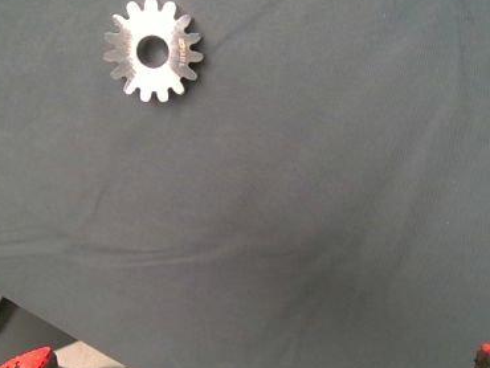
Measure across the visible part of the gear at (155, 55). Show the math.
Physical span ≈ 5.0 cm
Opposite edges: (129, 3), (173, 90)
Span in pixels = √((173 - 129)² + (90 - 3)²) = 97 px
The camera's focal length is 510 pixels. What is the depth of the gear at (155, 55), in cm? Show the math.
Distance from the camera = focal length · physical span / span in pixels = 510 · 5.0 / 97 = 26.3 cm
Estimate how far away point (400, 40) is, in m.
0.276
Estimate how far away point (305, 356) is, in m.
0.361
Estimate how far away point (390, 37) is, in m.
0.276
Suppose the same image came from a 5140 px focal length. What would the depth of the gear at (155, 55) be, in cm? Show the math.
Distance from the camera = focal length · physical span / span in pixels = 5140 · 5.0 / 97 = 264.9 cm
